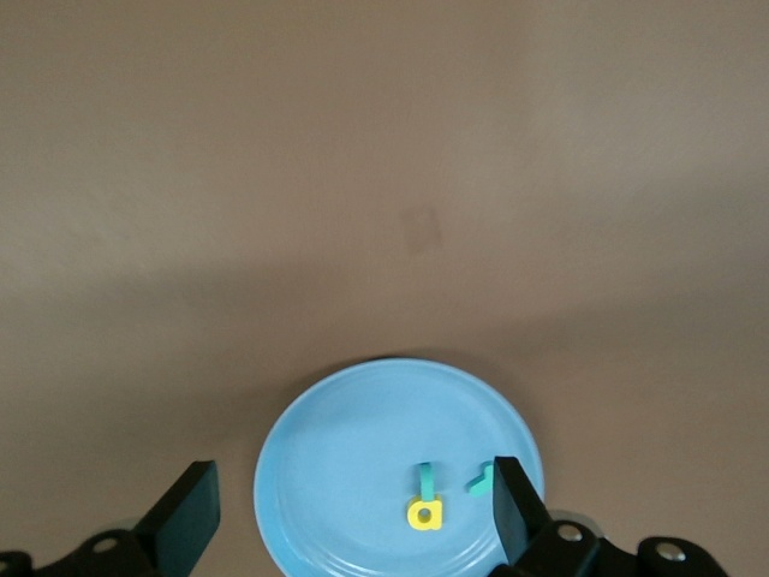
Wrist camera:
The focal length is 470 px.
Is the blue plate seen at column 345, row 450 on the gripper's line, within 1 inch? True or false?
False
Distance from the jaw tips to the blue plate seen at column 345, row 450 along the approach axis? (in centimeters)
15.8
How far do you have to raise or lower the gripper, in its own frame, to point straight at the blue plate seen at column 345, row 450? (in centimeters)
6.2 down
